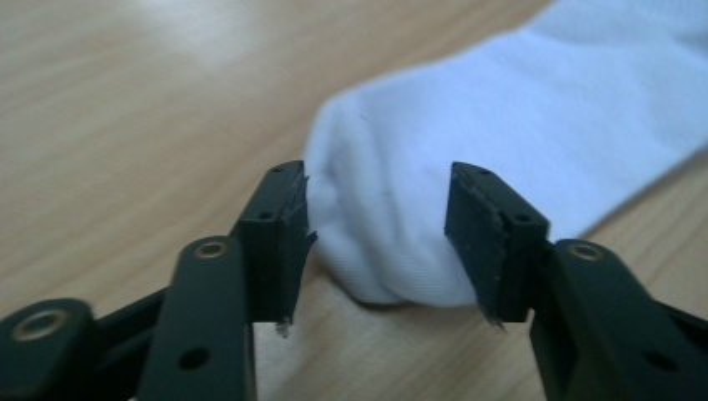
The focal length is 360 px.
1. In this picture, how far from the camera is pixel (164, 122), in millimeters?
153 mm
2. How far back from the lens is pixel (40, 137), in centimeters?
15.1 cm
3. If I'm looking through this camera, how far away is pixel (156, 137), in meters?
0.149 m
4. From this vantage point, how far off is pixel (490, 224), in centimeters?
8.1 cm
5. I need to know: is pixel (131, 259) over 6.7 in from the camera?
no
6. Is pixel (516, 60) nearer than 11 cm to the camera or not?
no
